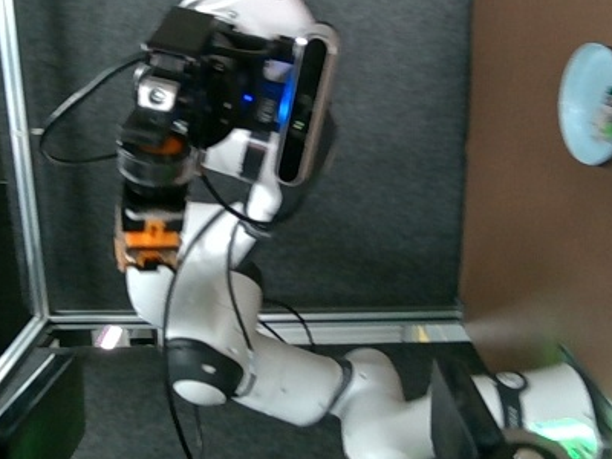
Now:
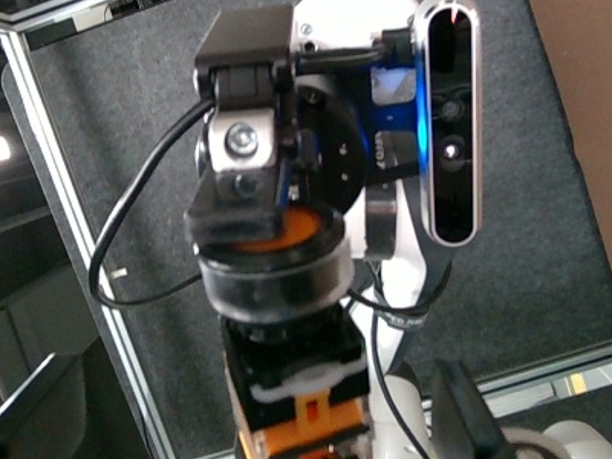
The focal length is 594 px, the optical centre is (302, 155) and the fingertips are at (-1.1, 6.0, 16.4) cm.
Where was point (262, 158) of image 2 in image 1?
[166, 107]
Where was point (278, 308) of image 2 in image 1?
[150, 180]
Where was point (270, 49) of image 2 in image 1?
[187, 50]
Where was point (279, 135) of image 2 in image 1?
[180, 95]
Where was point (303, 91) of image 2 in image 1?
[213, 63]
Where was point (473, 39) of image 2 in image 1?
[331, 61]
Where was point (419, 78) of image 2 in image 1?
[291, 75]
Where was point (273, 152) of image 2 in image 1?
[172, 105]
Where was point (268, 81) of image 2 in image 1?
[182, 67]
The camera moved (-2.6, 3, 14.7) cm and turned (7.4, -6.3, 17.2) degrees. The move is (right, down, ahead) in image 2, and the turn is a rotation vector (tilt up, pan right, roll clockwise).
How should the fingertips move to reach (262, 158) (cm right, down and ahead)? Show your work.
Match in image 1: (166, 107)
Lens distortion: small
With the camera's turn undone = (166, 107) rotated by (-7.4, 6.3, -17.2) degrees = (236, 215)
Disparity in y = 215 - 158 = 57 px
Pixels from centre = 215 - 155 = 60 px
Depth = (focal length × move down - pixels from centre × move ahead) / disparity = (594 × 3 - 60 × 14.7) / 57 = (1782 - 882) / 57 = 900 / 57 = 15.8 cm
Right of the camera = (x - centre x) × depth / focal length = (262 - 302) × 15.8 / 594 = -1.1 cm
Down from the camera = (y - centre y) × depth / focal length = (158 - 155) × 15.8 / 594 = 0.1 cm
Offset = (right, down, depth) - fingertips = (-1.1, 0.1, 15.8) - (-1.1, 6.0, 16.4) = (0.0, -5.9, -0.6) cm
Between the fingers? no
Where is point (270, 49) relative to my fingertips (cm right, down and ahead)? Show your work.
Match in image 1: (187, 50)
Lens distortion: small
With the camera's turn undone = (187, 50) rotated by (-7.4, 6.3, -17.2) degrees = (240, 156)
Disparity in y = 156 - 49 = 107 px
Pixels from centre = 156 - 155 = 1 px
Depth = (focal length × move down - pixels from centre × move ahead) / disparity = (594 × 3 - 1 × 14.7) / 107 = (1782 - 14.7) / 107 = 1767.3 / 107 = 16.5 cm
Right of the camera = (x - centre x) × depth / focal length = (270 - 302) × 16.5 / 594 = -0.9 cm
Down from the camera = (y - centre y) × depth / focal length = (49 - 155) × 16.5 / 594 = -2.9 cm
Offset = (right, down, depth) - fingertips = (-0.9, -2.9, 16.5) - (-1.1, 6.0, 16.4) = (0.2, -8.9, 0.1) cm
Between the fingers? no
